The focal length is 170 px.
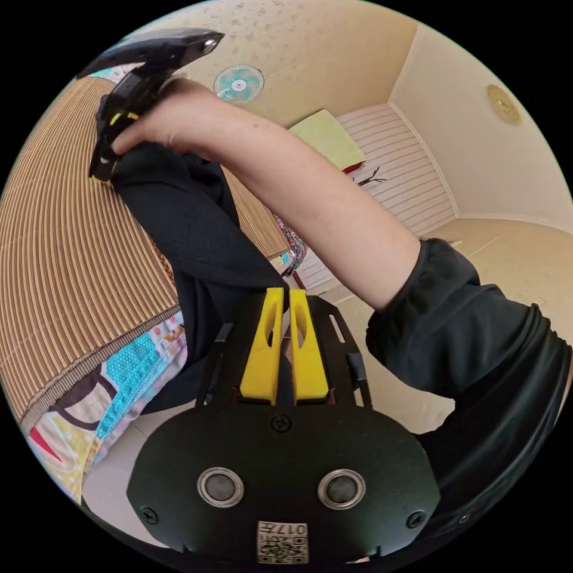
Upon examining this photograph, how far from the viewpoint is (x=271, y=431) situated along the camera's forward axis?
0.043 m

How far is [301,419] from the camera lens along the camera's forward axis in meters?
0.047

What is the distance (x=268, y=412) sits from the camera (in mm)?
49
